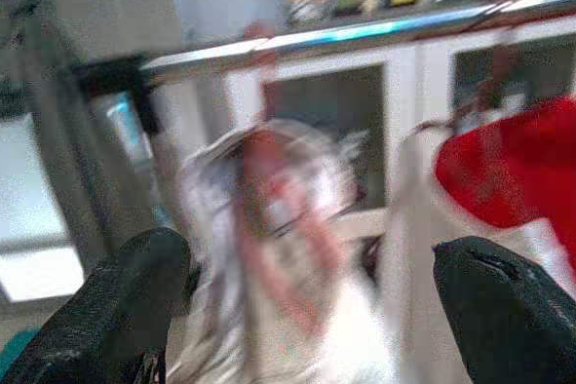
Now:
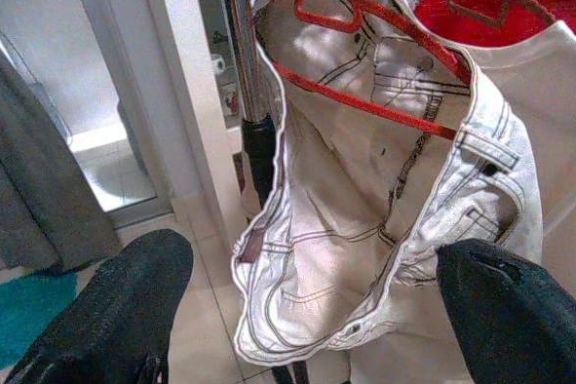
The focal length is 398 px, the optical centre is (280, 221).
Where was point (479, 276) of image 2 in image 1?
on the gripper
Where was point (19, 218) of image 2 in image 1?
hidden
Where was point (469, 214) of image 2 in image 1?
out of view
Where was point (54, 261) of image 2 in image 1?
hidden
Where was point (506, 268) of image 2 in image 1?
on the gripper
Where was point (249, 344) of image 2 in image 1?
out of view
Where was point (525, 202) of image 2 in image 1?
out of view
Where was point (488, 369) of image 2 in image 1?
on the gripper
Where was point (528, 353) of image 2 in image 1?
on the gripper
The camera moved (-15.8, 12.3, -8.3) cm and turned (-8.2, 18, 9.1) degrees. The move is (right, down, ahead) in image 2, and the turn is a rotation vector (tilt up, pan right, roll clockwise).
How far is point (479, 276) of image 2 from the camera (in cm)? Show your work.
Match in image 1: it moves with the camera, so can't triangulate
Depth ≈ 8.3 cm
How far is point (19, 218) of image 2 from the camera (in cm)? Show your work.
Match in image 1: hidden, so can't triangulate
Depth ≈ 103.0 cm
